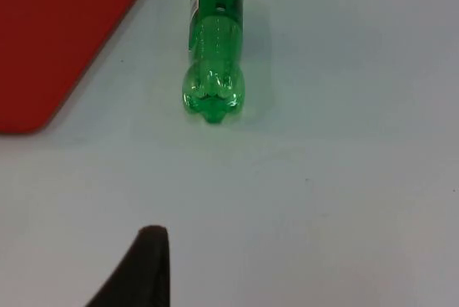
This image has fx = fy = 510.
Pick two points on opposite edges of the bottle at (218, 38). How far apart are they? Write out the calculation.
True size ≈ 5.6 cm
Opposite edges: (189, 38), (241, 38)
Size in pixels = 241 - 189 = 52 px
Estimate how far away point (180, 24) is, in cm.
60.7
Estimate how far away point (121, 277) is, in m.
0.091
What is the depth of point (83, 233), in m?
0.433
